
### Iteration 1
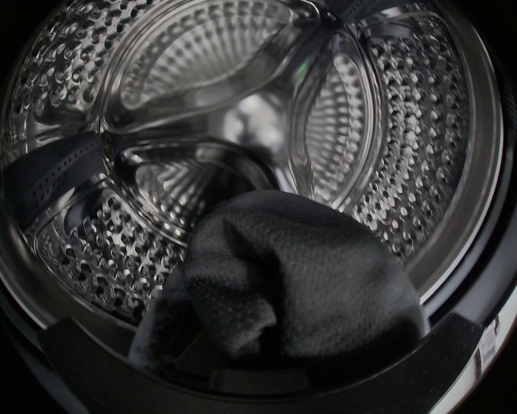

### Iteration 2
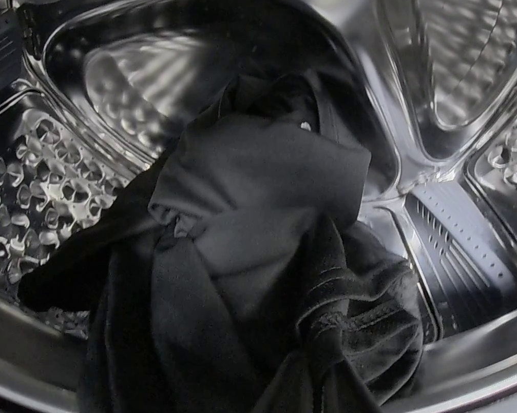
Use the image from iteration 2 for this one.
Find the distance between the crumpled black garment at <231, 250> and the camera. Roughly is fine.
It's roughly 13 cm from the lens.
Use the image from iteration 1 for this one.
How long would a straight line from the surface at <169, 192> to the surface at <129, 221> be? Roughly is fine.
About 8 cm apart.
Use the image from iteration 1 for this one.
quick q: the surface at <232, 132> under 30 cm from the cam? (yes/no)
yes
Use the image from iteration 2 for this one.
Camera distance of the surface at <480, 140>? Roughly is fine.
Approximately 22 cm.
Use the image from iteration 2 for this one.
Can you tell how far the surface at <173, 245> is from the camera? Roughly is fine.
Roughly 14 cm.
